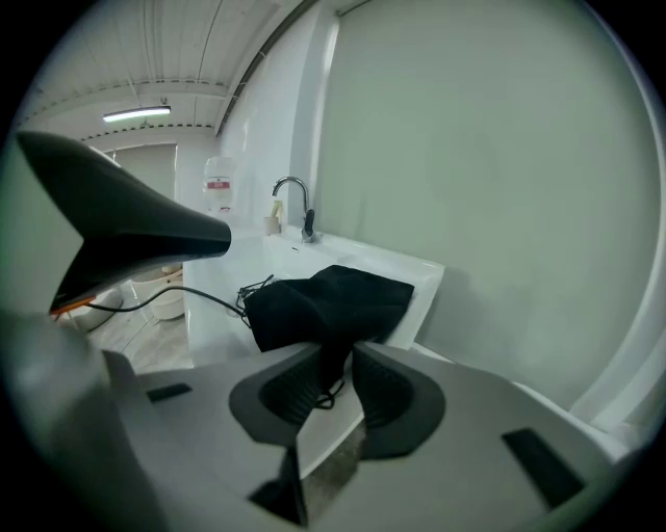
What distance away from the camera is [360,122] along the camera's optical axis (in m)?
0.590

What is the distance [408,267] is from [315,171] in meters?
0.766

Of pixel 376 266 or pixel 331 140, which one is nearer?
pixel 376 266

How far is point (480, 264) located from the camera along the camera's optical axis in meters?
0.406

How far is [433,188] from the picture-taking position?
0.467m

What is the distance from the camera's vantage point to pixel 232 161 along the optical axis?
1.093 meters

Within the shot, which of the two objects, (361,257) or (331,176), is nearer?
(361,257)

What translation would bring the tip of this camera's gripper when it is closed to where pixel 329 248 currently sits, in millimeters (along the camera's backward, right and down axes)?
(-475, -19, -107)

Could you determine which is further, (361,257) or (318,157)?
(318,157)

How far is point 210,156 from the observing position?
2794 millimetres

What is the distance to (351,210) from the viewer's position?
738 mm

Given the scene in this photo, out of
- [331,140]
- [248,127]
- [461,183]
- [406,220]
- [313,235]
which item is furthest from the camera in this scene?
[248,127]

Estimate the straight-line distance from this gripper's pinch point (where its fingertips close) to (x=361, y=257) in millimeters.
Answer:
419

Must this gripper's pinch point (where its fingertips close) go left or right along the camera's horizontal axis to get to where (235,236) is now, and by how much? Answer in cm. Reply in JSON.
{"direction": "left", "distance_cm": 50.4}

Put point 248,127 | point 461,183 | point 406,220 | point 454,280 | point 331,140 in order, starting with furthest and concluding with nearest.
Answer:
point 248,127, point 331,140, point 406,220, point 454,280, point 461,183

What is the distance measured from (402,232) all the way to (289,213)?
0.593 metres

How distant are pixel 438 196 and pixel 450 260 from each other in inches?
8.80

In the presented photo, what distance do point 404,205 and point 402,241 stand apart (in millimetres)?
142

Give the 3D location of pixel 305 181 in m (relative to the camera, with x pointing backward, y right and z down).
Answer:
(-0.838, -0.178, -0.474)

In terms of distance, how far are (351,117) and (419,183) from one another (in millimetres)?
506

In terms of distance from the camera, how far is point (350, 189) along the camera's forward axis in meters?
0.717

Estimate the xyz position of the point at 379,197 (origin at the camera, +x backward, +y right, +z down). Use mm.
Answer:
(-622, 181, -276)

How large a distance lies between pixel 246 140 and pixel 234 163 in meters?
0.361

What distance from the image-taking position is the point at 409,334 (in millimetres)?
204

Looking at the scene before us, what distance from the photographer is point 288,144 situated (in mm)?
712

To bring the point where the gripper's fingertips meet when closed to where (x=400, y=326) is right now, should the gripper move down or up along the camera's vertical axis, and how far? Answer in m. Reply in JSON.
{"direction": "down", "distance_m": 0.041}

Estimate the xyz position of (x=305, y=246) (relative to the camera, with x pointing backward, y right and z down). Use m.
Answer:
(-0.596, -0.119, -0.064)
